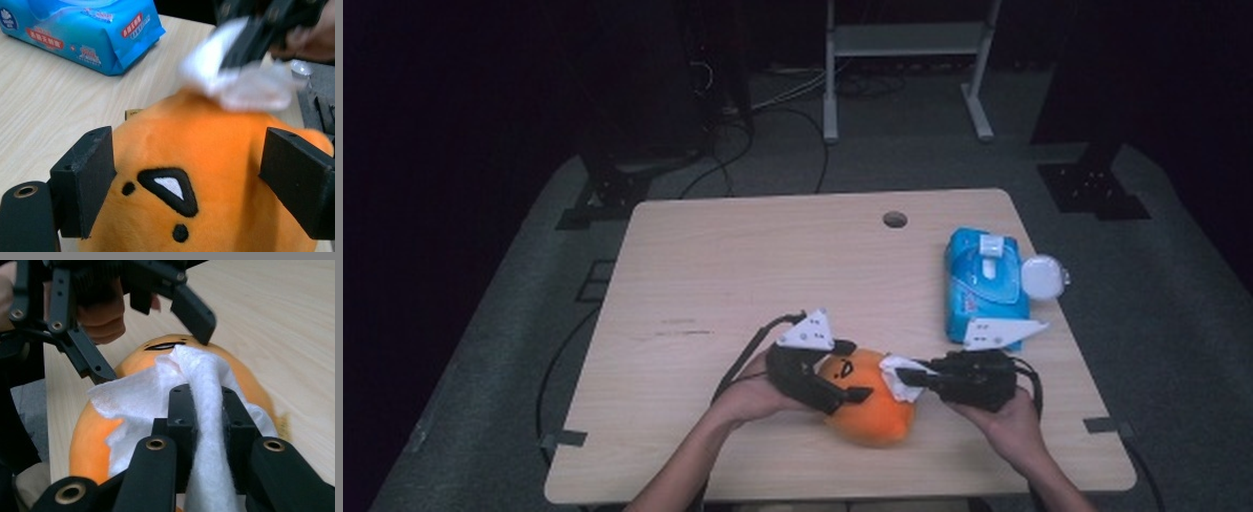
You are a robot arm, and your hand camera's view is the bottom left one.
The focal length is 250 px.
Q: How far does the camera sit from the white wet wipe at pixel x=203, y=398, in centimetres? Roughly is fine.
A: 9cm
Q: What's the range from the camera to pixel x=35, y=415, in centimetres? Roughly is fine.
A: 140cm
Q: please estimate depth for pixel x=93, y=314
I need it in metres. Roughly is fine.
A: 0.20m
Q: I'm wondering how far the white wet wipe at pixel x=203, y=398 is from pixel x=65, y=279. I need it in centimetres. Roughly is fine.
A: 12cm
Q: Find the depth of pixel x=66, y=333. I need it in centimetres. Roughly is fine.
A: 14cm
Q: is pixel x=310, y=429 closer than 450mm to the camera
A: yes
